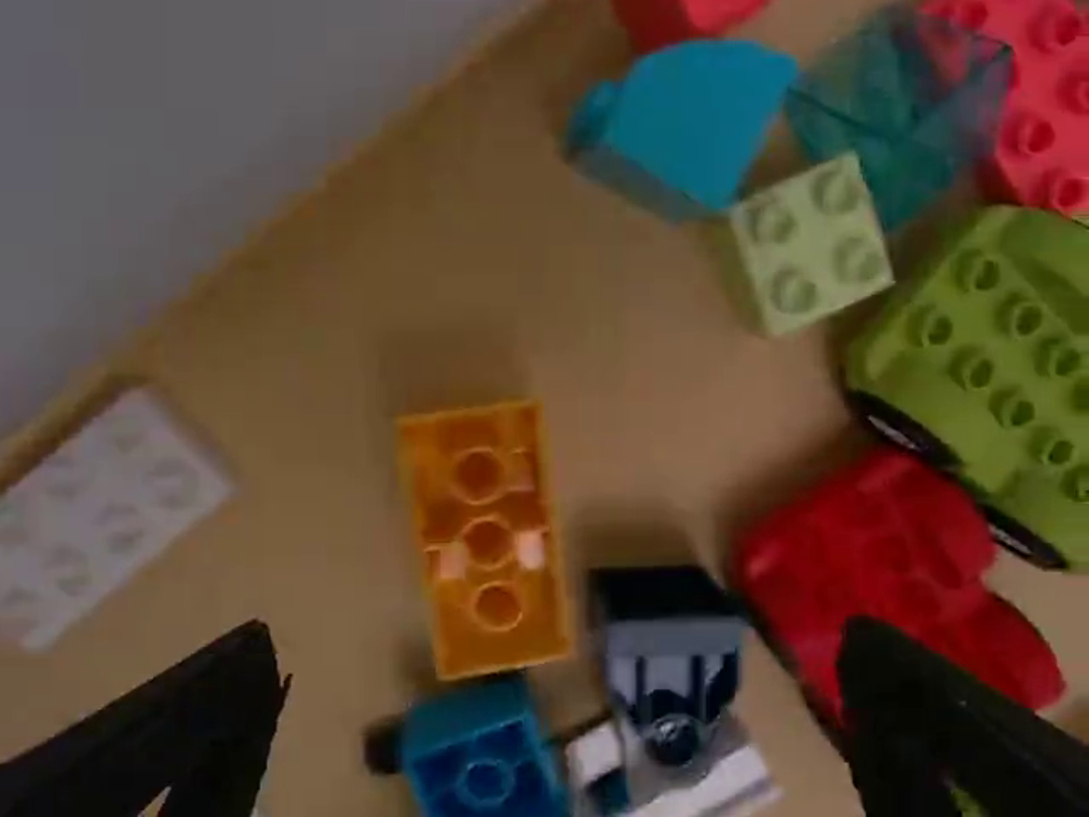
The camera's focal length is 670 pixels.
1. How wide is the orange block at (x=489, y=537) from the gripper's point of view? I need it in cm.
About 3 cm.
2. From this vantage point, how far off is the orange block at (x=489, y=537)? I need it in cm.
About 15 cm.
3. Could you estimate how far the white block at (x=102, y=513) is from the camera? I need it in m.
About 0.15 m.
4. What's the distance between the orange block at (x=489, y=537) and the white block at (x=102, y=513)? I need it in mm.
About 91 mm.
